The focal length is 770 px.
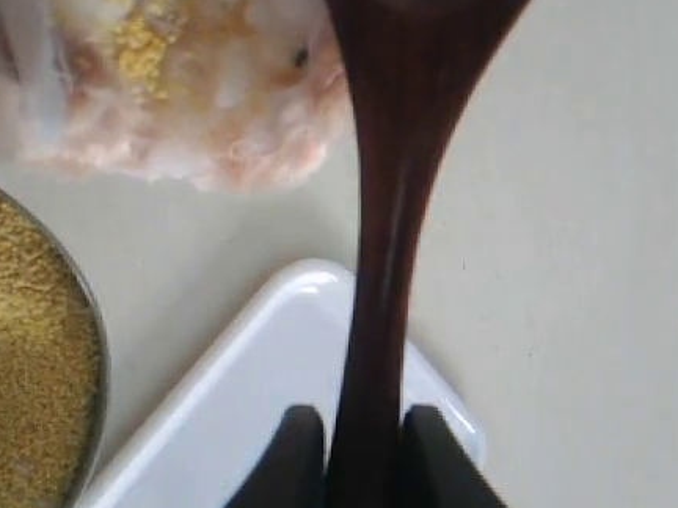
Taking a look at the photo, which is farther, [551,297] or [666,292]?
[666,292]

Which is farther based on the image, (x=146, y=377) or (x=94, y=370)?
(x=146, y=377)

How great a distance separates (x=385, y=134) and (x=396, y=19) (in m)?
0.014

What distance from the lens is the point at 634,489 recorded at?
551 millimetres

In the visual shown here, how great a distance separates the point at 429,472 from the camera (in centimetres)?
9.4

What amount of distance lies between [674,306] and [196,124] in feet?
1.514

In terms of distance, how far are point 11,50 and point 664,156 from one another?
45.1 cm

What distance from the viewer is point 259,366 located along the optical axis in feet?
1.106

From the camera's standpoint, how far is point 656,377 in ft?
1.752

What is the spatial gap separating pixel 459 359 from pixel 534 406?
8.0 cm

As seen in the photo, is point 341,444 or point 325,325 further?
point 325,325

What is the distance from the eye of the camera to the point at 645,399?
532mm

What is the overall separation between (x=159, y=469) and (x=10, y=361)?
0.374 ft

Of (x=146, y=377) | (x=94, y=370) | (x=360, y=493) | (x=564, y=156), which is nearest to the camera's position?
(x=360, y=493)

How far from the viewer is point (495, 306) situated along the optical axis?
41.8 centimetres

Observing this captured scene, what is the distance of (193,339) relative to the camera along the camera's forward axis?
1.036 ft

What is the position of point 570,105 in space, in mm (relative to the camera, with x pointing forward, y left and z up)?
(417, -126, 80)

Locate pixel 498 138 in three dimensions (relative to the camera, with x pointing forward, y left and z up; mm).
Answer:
(391, -81, 59)

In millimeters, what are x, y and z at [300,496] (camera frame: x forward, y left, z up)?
(88, 4, -28)

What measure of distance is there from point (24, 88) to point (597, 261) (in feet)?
1.339

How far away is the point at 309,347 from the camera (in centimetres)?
35.0

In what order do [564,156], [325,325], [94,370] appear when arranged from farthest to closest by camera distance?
1. [564,156]
2. [325,325]
3. [94,370]

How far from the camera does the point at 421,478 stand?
0.313 feet
